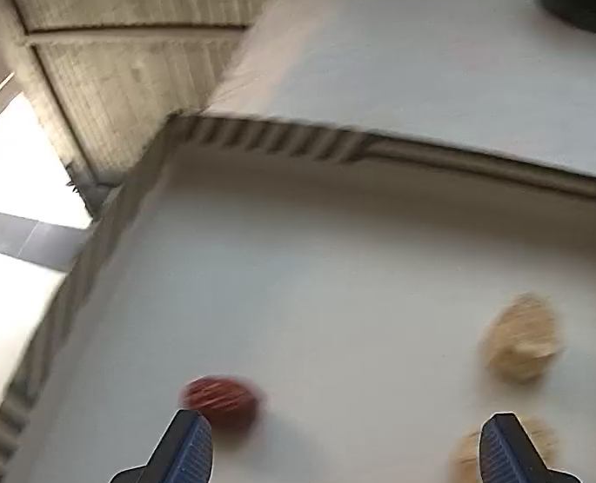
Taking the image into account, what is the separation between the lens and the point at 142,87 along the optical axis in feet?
3.078

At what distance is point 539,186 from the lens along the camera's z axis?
21.7cm

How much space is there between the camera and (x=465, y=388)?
190 millimetres

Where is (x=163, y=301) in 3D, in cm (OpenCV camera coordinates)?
(-5.9, 2.5, 22.8)

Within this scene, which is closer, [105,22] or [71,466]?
[71,466]

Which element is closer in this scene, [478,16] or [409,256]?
[409,256]

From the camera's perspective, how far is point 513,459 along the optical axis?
0.091 metres

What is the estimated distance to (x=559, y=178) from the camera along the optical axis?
0.212 meters

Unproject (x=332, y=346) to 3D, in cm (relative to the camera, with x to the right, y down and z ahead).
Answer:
(1.4, 4.1, 20.8)

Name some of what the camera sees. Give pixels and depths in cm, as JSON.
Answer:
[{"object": "red date", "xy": [223, 403], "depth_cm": 18.2}]

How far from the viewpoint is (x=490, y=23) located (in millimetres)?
348

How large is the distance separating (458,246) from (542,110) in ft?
0.398

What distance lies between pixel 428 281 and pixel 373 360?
0.141ft

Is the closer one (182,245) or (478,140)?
(182,245)

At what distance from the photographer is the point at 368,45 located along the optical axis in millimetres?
338

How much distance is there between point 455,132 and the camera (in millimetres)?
279

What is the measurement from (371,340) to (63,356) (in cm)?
12.5

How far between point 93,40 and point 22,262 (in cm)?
71.7
